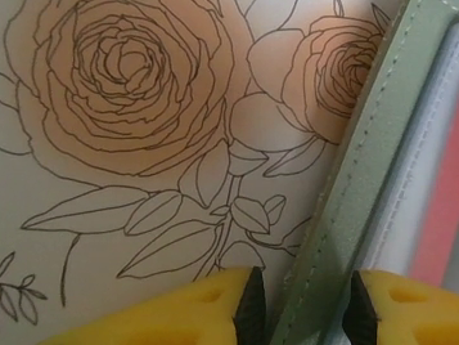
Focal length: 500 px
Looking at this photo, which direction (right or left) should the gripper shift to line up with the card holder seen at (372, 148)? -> right
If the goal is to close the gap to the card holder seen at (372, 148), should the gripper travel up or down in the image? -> up
